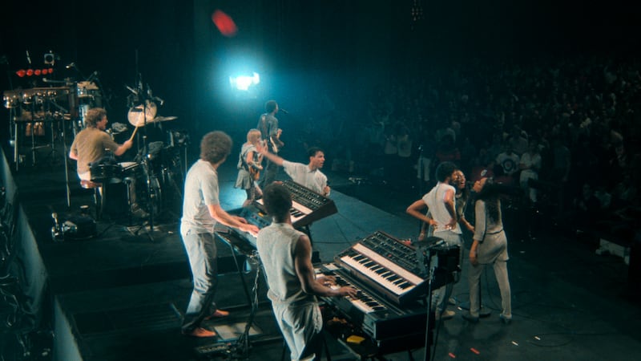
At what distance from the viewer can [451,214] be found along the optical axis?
5.46 metres

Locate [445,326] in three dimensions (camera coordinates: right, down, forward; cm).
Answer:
(120, 139, 562)

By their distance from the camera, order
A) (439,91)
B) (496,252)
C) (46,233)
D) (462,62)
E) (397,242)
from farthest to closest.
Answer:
(462,62)
(439,91)
(46,233)
(496,252)
(397,242)

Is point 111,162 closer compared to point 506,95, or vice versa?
point 111,162

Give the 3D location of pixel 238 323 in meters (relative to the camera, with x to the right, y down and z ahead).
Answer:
(-0.76, 1.32, 5.39)

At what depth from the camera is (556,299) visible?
253 inches

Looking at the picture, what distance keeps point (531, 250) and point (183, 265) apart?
486 centimetres

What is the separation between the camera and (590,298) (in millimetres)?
6570

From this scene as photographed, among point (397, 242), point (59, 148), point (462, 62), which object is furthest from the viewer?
point (462, 62)

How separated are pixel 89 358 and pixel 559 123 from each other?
9491mm

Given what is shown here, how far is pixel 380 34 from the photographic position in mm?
19391

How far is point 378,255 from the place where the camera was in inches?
172

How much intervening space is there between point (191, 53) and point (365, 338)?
1307 centimetres

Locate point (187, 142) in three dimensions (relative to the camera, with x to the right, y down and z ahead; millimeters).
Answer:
(-1971, -562, 8664)

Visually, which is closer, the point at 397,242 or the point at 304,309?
the point at 304,309

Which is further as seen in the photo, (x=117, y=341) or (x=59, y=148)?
(x=59, y=148)

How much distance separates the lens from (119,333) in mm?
5250

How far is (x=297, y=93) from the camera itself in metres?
18.4

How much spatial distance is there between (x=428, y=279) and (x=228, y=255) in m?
3.66

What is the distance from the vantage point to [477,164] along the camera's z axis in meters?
10.9

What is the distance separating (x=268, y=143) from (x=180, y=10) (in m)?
6.87

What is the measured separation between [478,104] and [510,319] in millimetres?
9363

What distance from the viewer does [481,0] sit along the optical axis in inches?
790
